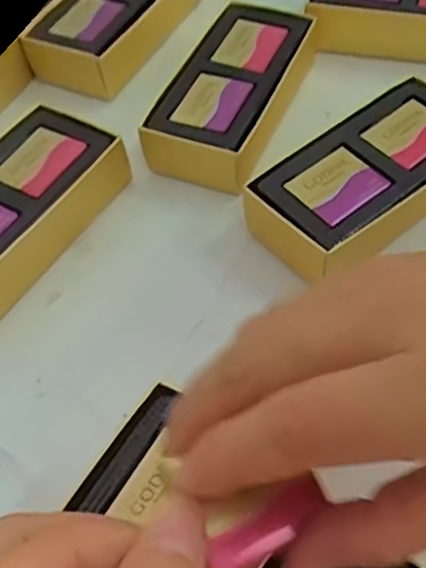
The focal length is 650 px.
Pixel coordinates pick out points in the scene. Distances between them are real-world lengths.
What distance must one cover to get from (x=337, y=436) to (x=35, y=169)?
235 millimetres

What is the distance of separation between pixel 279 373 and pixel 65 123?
0.774 ft

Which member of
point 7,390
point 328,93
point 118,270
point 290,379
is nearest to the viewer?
point 290,379

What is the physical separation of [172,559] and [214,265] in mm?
179

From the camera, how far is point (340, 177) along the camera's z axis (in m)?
0.29

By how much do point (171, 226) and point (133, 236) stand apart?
1.9 cm

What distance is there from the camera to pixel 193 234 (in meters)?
0.32

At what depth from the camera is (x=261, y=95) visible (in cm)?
33.5

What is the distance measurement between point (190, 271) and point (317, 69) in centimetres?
16.1

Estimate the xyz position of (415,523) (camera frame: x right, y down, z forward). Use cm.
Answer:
(4.9, 5.7, 15.3)

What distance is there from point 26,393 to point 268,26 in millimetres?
235

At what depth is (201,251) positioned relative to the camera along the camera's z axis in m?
0.31

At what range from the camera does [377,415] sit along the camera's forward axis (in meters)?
0.13

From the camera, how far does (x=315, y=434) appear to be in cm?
13.0

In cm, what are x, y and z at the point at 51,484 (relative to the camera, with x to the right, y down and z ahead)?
(-6.4, 8.0, 26.0)

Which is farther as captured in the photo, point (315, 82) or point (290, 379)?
point (315, 82)

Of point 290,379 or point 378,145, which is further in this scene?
point 378,145

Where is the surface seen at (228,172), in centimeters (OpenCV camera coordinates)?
(0.8, -5.5, 31.8)

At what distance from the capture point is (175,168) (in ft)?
1.10

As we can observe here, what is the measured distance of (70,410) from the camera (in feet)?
0.91

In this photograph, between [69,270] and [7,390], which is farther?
[69,270]

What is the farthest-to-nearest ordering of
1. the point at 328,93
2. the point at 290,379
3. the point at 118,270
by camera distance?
the point at 328,93
the point at 118,270
the point at 290,379

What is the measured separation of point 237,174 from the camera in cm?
31.6
